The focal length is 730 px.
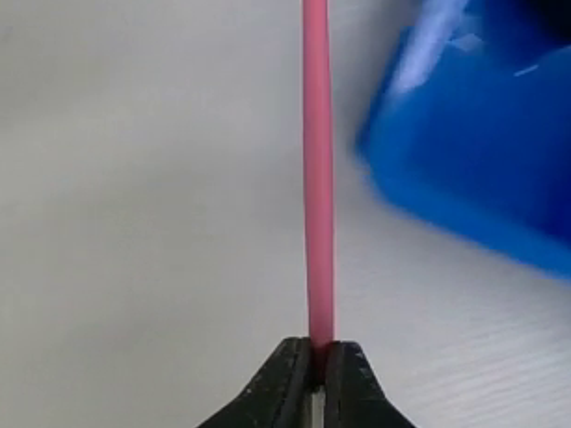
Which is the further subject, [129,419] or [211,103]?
[129,419]

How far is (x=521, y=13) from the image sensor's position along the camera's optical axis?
27.1cm

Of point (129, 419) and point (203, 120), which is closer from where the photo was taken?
point (203, 120)

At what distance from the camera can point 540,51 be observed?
27.4cm

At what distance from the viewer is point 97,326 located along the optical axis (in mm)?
298

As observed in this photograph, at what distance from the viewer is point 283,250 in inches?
11.52

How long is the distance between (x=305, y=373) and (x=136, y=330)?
0.596 feet

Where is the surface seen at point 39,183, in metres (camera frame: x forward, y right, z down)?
(0.287, -0.093, -0.011)

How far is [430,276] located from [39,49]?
0.563 ft

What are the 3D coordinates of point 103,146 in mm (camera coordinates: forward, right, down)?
(284, -68, -25)

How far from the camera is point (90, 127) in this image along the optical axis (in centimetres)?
28.3

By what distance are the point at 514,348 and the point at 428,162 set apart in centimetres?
9.0

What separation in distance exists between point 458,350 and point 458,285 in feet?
0.094

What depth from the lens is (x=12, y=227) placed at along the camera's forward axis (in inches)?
11.43

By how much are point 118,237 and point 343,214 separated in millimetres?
89

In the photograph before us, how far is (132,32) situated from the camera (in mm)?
277

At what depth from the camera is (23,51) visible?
27.8 cm

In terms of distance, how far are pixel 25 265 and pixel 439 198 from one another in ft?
0.561

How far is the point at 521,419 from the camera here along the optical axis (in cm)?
30.6

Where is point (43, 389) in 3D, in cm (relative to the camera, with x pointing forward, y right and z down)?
(30.3, -9.9, 7.3)
